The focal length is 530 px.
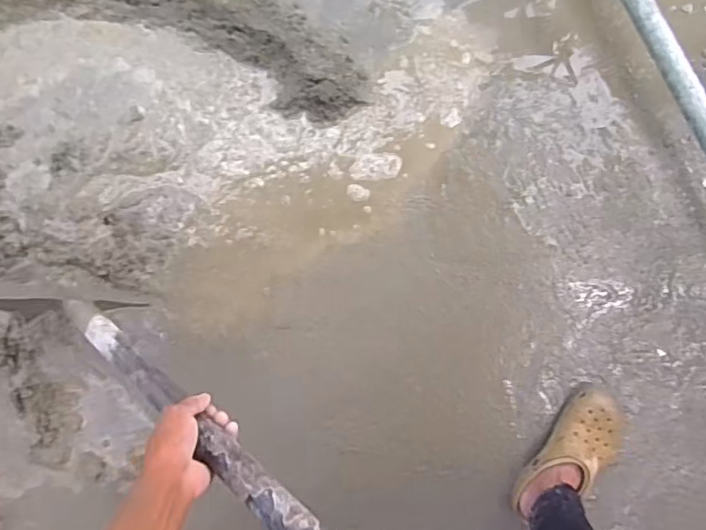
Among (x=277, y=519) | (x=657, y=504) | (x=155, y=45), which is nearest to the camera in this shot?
(x=277, y=519)

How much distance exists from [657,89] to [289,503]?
959mm

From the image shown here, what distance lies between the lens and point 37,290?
1.140 meters

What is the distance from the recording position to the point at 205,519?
1.145 metres

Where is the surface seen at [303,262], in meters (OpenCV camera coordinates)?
(-0.089, -0.008, 1.085)

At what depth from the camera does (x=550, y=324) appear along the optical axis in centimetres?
99.2

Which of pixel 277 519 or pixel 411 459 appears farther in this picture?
pixel 411 459

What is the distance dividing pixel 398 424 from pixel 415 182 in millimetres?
465

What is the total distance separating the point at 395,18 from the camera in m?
1.067

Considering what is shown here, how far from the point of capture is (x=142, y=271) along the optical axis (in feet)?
3.674

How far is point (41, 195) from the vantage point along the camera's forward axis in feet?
3.714

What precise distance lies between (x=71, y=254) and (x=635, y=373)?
1108mm

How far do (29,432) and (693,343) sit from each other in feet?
4.145

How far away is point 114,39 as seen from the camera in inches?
44.57

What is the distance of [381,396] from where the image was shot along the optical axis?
1048 mm

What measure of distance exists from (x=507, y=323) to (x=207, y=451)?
613 millimetres

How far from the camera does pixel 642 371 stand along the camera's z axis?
3.146 feet

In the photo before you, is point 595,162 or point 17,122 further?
point 17,122

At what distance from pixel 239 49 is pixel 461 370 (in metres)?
0.770

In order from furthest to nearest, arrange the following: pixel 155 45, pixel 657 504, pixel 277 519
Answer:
pixel 155 45 > pixel 657 504 > pixel 277 519

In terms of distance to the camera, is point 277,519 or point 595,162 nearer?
point 277,519

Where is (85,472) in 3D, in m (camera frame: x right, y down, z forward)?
(-0.490, 0.386, 1.129)

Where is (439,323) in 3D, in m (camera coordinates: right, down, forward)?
(0.174, 0.111, 1.028)
